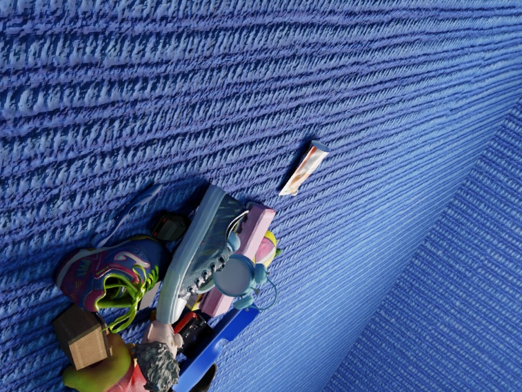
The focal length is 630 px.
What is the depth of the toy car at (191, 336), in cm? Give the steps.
Opposite edges: (208, 318), (179, 350)
Actual span parallel to the image plane ≈ 8.6 cm
Span in the image = √((208 - 179)² + (350 - 318)²) = 43 px
Depth = focal length × actual span / span in the image = 630 × 8.6 / 43 = 126.0 cm
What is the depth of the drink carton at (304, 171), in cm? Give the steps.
Opposite edges: (319, 141), (285, 195)
Actual span parallel to the image plane ≈ 12.6 cm
Span in the image = √((319 - 285)² + (195 - 141)²) = 64 px
Depth = focal length × actual span / span in the image = 630 × 12.6 / 64 = 124.0 cm
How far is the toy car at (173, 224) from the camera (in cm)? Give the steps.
Opposite edges: (177, 213), (163, 241)
Actual span parallel to the image plane ≈ 4.9 cm
Span in the image = √((177 - 163)² + (241 - 213)²) = 31 px
Depth = focal length × actual span / span in the image = 630 × 4.9 / 31 = 99.6 cm
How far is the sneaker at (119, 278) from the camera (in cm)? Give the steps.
Opposite edges: (146, 235), (89, 311)
Actual span parallel to the image plane ≈ 13.8 cm
Span in the image = √((146 - 89)² + (311 - 235)²) = 95 px
Depth = focal length × actual span / span in the image = 630 × 13.8 / 95 = 91.5 cm
